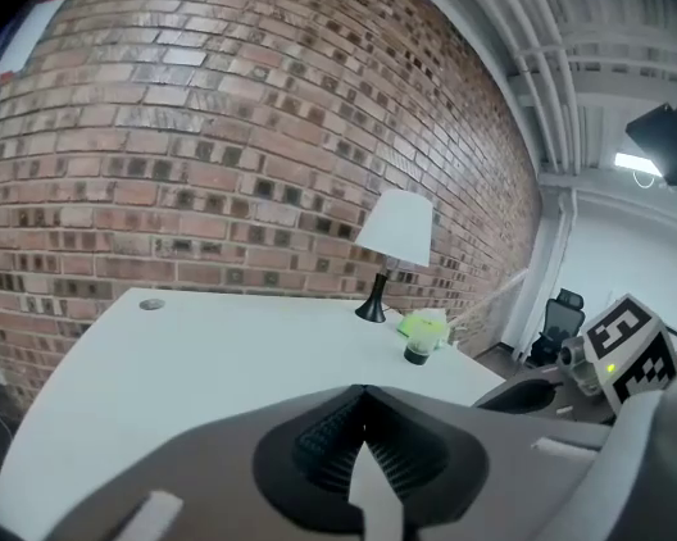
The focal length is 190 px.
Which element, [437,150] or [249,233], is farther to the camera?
[437,150]

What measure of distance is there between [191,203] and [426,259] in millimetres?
590

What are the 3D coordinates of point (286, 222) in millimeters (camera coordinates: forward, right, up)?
(523, -142, 132)

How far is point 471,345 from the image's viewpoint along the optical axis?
1506 millimetres

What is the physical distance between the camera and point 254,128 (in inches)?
16.40

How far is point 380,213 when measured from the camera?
1.527ft

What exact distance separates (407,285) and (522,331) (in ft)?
8.885

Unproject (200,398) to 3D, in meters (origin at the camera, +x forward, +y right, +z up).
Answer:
(0.178, -0.169, -0.146)

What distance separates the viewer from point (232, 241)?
471 mm

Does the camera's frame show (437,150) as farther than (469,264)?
No

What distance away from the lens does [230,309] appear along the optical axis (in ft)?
1.337

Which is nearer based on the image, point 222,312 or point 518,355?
point 222,312

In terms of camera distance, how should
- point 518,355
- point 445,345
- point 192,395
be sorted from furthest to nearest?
point 518,355, point 445,345, point 192,395

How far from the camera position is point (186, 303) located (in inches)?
14.93

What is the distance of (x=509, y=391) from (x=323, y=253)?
54.7 centimetres

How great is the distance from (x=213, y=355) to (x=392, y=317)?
19.75 inches

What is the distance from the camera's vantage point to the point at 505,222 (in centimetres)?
123.1

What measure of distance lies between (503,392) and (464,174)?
3.430ft

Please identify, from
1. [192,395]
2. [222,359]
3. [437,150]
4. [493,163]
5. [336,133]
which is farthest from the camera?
[493,163]

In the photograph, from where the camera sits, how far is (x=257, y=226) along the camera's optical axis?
19.32 inches

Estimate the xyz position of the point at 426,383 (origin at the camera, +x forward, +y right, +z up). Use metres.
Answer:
(0.289, 0.155, -0.203)

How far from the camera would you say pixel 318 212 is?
557mm

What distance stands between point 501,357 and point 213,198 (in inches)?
125.50
